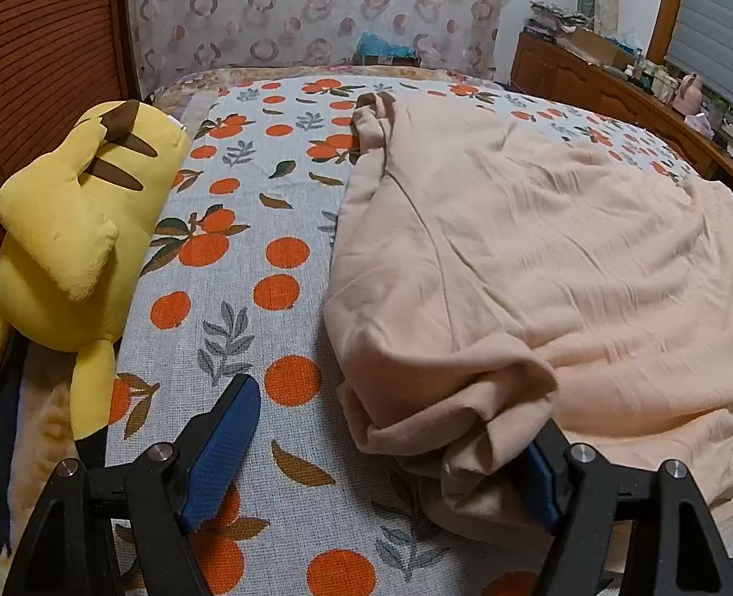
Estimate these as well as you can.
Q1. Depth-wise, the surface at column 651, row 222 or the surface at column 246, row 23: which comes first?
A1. the surface at column 651, row 222

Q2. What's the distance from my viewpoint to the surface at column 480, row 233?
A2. approximately 154 millimetres

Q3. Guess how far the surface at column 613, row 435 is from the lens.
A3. approximately 108 millimetres

